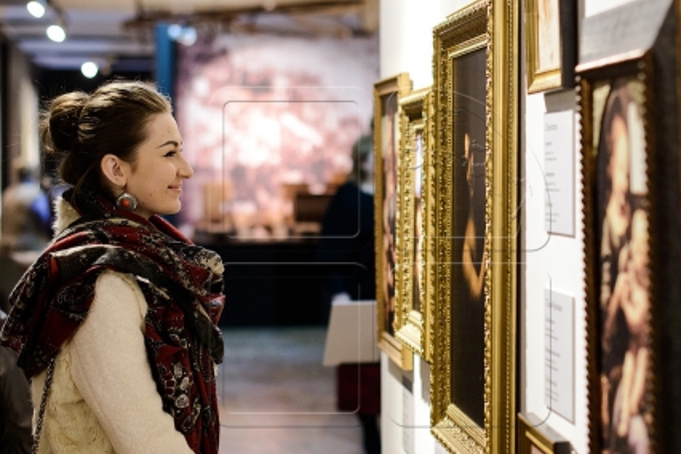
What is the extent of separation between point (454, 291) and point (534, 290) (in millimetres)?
515

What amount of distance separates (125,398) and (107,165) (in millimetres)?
483

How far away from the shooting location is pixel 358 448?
5946 millimetres

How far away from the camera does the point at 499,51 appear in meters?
2.12

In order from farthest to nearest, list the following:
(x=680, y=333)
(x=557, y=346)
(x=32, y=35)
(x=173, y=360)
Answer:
(x=32, y=35) → (x=173, y=360) → (x=557, y=346) → (x=680, y=333)

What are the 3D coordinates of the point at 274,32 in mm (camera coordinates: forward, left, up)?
(3892, 216, 634)

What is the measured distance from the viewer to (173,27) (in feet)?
14.9

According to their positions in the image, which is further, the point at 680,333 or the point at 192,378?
the point at 192,378

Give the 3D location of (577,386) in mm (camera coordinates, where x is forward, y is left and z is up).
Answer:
(1763, -357, -239)

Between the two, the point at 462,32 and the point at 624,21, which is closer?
the point at 624,21

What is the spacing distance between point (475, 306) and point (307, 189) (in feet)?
2.63

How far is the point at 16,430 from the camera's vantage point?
346cm

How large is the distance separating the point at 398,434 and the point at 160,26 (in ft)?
6.11

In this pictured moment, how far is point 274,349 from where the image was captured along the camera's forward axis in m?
2.82

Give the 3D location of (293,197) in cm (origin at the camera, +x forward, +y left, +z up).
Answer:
(283, 11, 7)

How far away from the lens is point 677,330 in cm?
132

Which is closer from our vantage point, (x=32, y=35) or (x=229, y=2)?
(x=32, y=35)

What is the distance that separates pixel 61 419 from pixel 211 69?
54.2 inches

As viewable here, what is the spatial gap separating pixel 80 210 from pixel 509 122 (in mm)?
864

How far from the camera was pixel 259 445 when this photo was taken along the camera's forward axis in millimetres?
4770

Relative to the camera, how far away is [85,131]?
7.69 ft

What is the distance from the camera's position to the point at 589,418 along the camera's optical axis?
161 cm

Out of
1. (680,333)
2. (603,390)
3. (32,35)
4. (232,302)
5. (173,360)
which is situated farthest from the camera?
(32,35)
